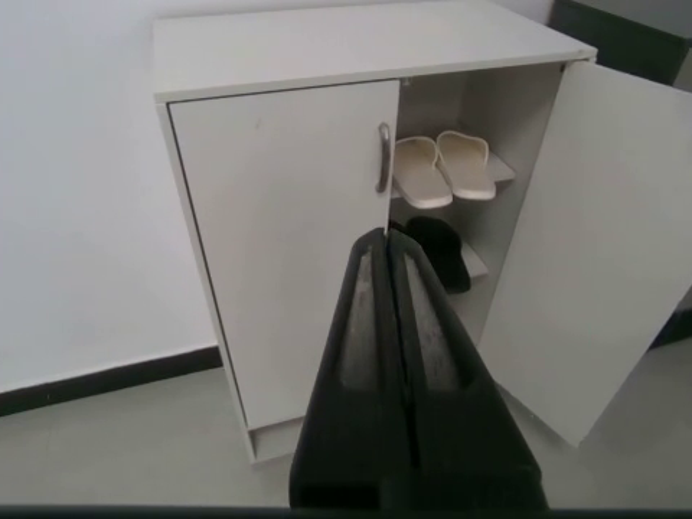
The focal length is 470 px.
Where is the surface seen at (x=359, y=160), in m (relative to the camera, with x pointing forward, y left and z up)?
(0.485, -0.015, 0.101)

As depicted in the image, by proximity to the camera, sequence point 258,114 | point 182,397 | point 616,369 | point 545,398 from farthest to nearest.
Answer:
point 182,397 > point 545,398 > point 616,369 > point 258,114

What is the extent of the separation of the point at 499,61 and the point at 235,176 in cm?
27.5

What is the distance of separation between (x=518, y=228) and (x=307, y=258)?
1.069ft

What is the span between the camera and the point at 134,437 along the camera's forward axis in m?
0.877

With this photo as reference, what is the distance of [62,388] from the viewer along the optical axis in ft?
2.942

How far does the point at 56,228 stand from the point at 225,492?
51.1cm

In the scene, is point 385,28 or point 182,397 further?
point 182,397

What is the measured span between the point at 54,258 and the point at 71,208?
0.329 ft

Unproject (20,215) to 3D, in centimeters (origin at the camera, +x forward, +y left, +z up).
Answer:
(67.6, 46.5, 6.3)

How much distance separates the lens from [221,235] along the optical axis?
488 mm

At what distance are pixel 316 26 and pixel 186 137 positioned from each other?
224 millimetres

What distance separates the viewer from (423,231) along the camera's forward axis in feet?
2.625

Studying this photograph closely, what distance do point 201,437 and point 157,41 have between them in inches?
27.09

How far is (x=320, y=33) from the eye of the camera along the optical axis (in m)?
0.505

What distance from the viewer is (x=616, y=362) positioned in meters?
0.619

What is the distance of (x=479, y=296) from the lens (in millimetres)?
818

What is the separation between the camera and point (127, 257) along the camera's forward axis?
76.9 centimetres

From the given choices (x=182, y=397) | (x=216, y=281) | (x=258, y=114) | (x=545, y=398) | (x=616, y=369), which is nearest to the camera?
(x=258, y=114)

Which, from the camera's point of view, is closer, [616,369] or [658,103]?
[658,103]

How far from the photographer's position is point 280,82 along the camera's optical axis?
1.333ft

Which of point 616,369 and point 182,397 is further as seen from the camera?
point 182,397

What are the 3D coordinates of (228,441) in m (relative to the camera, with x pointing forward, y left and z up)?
(0.874, 0.217, -0.339)
